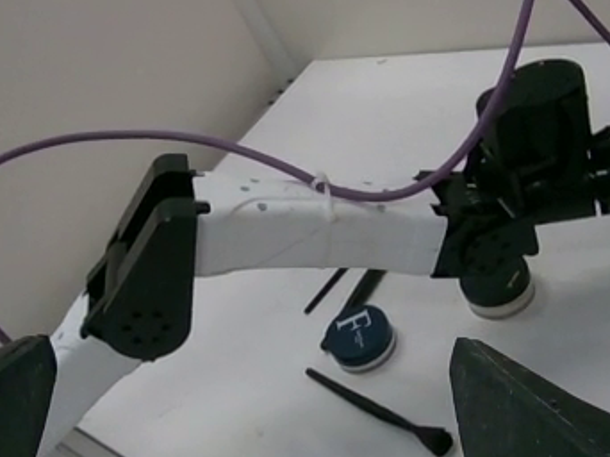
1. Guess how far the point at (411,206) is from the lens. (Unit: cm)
50.0 cm
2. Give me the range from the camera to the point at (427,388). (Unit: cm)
60.6 cm
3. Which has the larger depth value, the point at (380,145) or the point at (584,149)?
the point at (380,145)
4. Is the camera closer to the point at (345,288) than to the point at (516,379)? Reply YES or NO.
NO
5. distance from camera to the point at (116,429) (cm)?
74.3 cm
